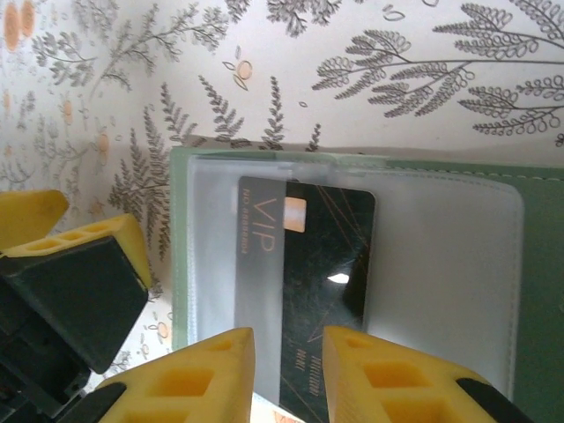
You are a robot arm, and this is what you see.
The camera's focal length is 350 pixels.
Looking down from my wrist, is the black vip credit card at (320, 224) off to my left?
Nope.
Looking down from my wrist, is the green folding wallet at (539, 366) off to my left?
Nope.
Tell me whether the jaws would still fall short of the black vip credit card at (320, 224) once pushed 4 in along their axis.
Nope.
